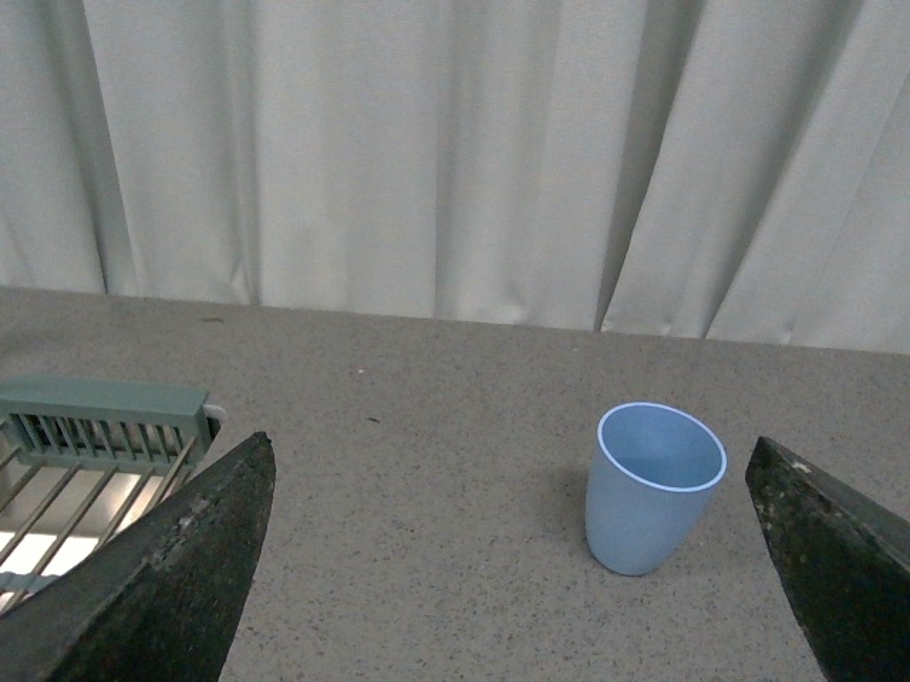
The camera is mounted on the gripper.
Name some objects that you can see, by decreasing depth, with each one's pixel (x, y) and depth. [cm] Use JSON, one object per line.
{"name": "white curtain", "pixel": [708, 168], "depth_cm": 54.7}
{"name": "green dish rack", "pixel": [81, 461], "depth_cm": 51.1}
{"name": "light blue cup", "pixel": [656, 469], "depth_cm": 40.2}

